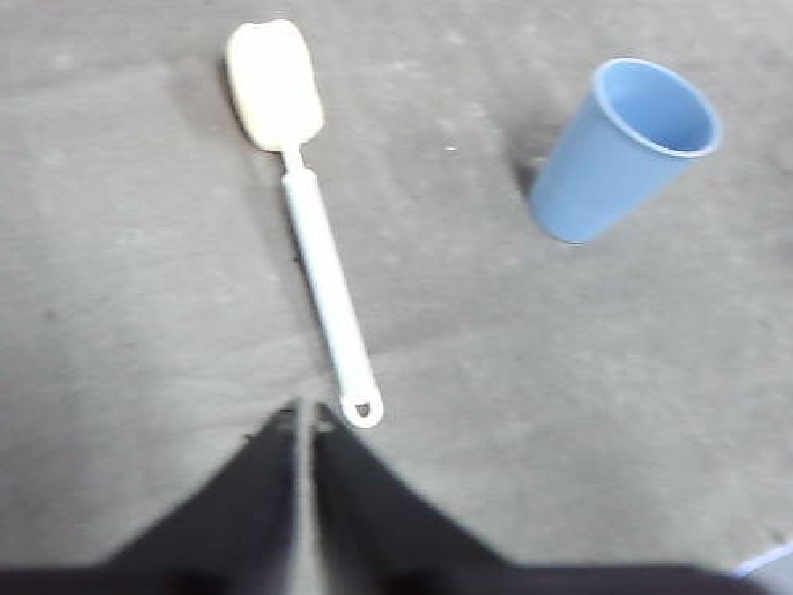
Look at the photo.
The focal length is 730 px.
The lateral shift required before the jaws line up with the cup is 18.9 cm right.
The approach-axis offset between the TCP and the cup is 32.2 cm.
